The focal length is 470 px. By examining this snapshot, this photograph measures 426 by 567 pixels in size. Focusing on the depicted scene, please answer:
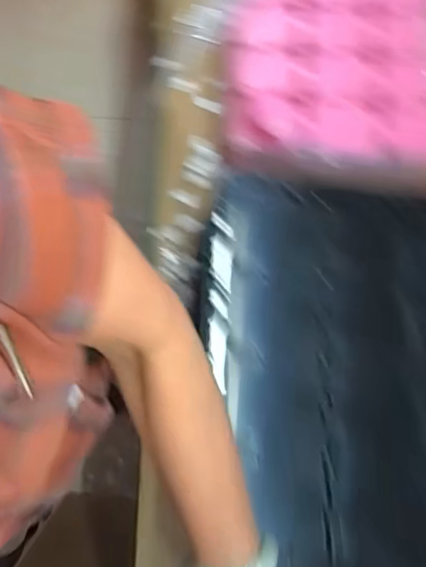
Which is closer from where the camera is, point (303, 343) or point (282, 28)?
point (303, 343)

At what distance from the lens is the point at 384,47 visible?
65.4 centimetres

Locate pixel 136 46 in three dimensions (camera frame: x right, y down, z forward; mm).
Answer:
(-281, -891, 1551)

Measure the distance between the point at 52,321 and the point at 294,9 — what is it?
2.070 ft

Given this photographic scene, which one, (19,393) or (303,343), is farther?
(303,343)

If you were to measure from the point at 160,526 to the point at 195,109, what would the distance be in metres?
0.573

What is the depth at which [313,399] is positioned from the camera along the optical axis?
0.484 meters

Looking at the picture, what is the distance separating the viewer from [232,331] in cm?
48.4

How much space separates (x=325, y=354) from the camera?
1.631 feet

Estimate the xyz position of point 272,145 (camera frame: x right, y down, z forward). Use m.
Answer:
(0.075, -0.189, 0.597)

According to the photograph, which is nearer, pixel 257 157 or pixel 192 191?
pixel 257 157

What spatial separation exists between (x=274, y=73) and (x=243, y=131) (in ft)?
0.355

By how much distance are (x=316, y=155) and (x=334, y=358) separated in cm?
25.2

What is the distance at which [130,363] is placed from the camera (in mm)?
345

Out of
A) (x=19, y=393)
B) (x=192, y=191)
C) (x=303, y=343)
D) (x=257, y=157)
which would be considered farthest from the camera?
(x=192, y=191)

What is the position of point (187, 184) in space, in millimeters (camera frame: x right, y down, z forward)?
(-42, -161, 699)

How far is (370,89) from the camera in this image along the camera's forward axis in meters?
0.640

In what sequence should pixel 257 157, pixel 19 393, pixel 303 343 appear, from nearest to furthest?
pixel 19 393
pixel 303 343
pixel 257 157

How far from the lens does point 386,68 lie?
0.651 metres

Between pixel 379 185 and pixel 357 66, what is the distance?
0.200 meters

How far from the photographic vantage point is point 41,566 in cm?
84.4

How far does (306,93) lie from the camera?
24.80 inches

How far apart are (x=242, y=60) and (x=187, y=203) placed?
22.6 centimetres
